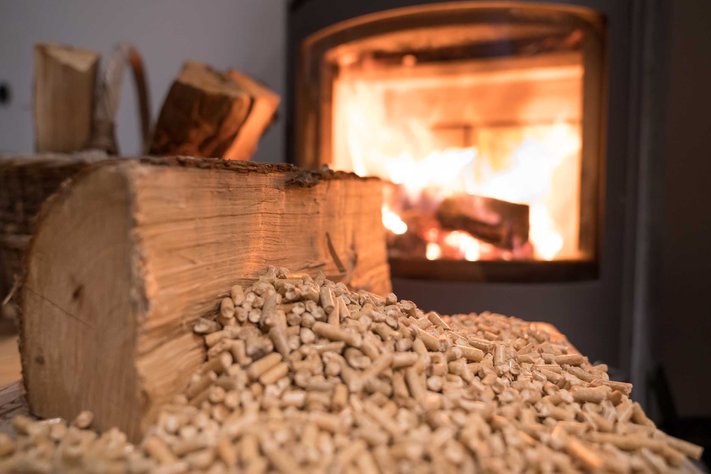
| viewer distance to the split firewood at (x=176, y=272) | 34 centimetres |
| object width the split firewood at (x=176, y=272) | 12 centimetres |
